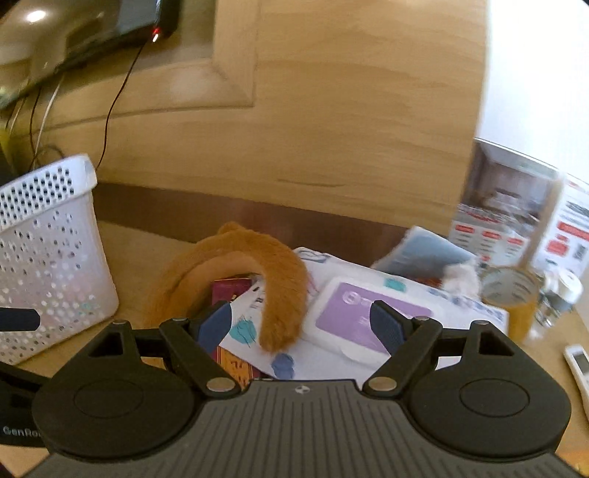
Tell me the distance between the camera and the yellow cup located at [512, 293]. I need it in centimetres. Digits only. Answer: 26.0
Along the viewing direction, how far away is point [444, 178], in centimetres? Digits only. Answer: 27.3
Along the viewing direction, how far away is the purple label located at [353, 305], in centimetres? Digits only. Answer: 21.6
Of the two, point [484, 239] and point [342, 126], which is closest to the camera? Answer: point [342, 126]
Order point [73, 235] and point [239, 41] by distance to the camera: which is closest? Answer: point [73, 235]
